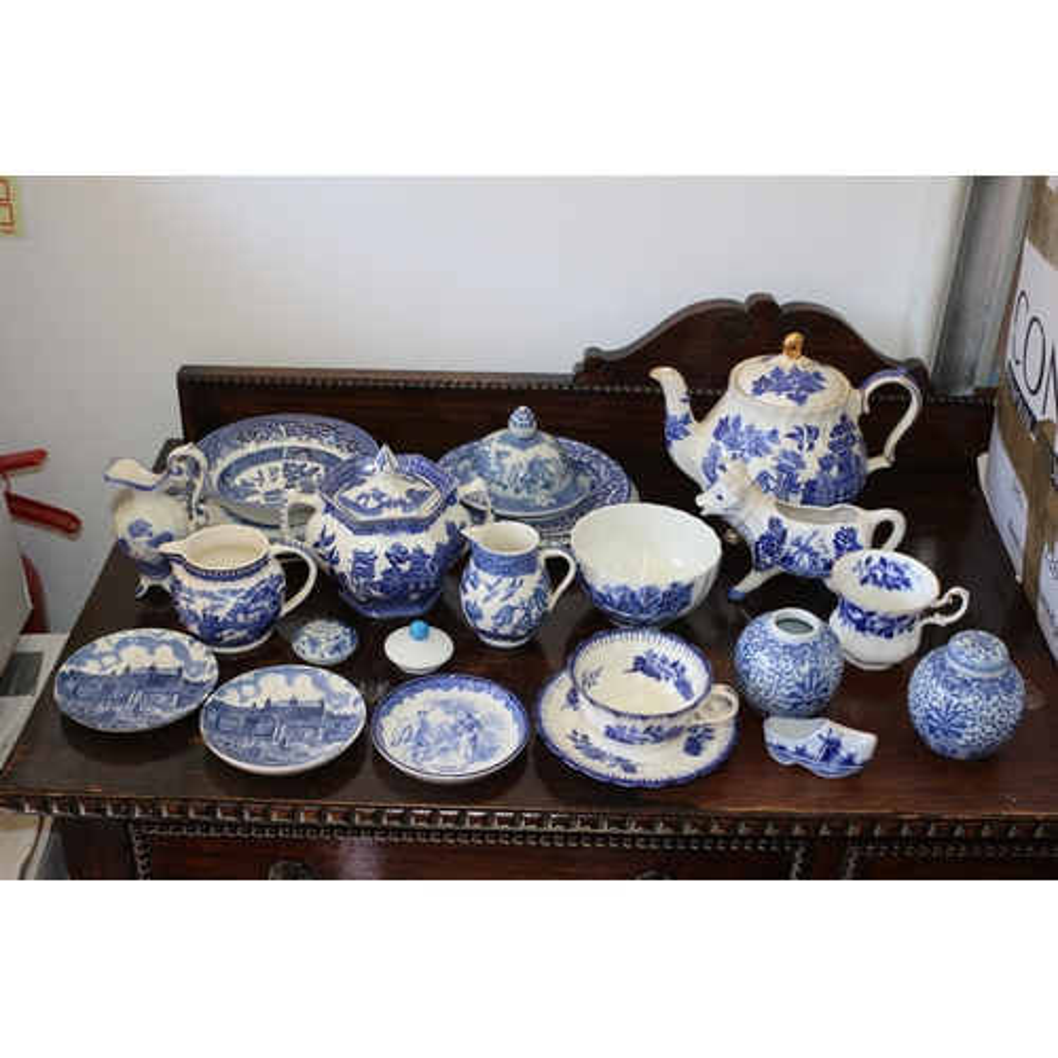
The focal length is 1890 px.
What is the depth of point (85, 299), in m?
1.761
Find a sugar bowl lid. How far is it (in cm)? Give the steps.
Position in the image: (388, 487)
Endpoints: (320, 487), (455, 487)
Size in the image = 455 − 320 = 135 px
Real size ≈ 11.0 cm
Distance from the camera = focal length × real size ÷ size in the image = 1890 × 11.0 ÷ 135 = 154.0 cm
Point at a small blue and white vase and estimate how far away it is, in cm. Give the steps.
Position in the image: (965, 697)
Endpoints: (953, 758), (980, 631)
Size in the image = √((980 − 953)² + (758 − 631)²) = 130 px
Real size ≈ 9.7 cm
Distance from the camera = focal length × real size ÷ size in the image = 1890 × 9.7 ÷ 130 = 141.0 cm
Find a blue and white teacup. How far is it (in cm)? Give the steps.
Position in the image: (646, 688)
Endpoints: (570, 669), (737, 709)
Size in the image = √((737 − 570)² + (709 − 669)²) = 172 px
Real size ≈ 13.6 cm
Distance from the camera = focal length × real size ÷ size in the image = 1890 × 13.6 ÷ 172 = 149.4 cm
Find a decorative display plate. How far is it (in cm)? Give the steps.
Position in the image: (610, 762)
Endpoints: (536, 724), (724, 760)
Size in the image = √((724 − 536)² + (760 − 724)²) = 191 px
Real size ≈ 14.6 cm
Distance from the camera = focal length × real size ÷ size in the image = 1890 × 14.6 ÷ 191 = 144.5 cm
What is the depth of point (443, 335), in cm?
178.5
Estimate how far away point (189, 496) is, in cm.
162.9
